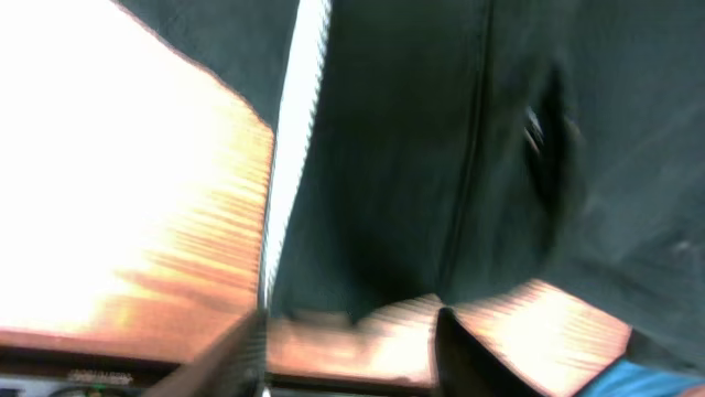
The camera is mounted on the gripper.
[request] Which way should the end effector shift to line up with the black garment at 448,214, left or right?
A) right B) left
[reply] A) right
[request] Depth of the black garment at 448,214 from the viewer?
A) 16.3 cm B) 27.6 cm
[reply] B) 27.6 cm
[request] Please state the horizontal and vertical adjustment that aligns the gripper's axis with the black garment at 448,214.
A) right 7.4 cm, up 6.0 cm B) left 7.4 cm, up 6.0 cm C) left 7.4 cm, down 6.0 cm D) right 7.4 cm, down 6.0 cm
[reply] D) right 7.4 cm, down 6.0 cm
